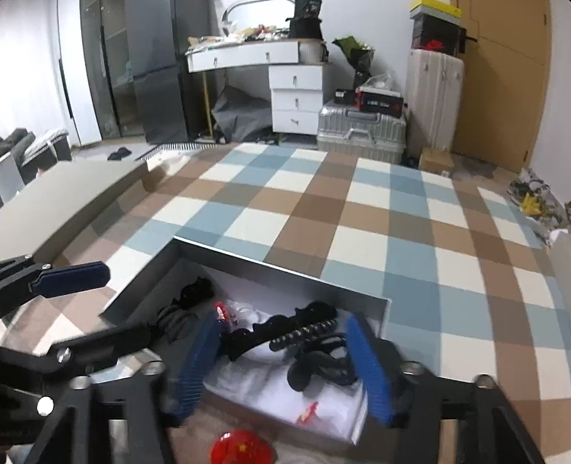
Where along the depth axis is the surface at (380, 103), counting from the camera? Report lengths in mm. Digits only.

1178

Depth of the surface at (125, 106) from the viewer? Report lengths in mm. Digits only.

1965

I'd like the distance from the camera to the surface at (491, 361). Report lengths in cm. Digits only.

16.7

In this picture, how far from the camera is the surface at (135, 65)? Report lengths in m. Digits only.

1.551

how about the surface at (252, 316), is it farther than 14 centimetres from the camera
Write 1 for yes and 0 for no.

1

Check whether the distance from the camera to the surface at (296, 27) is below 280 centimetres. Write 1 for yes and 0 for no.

1

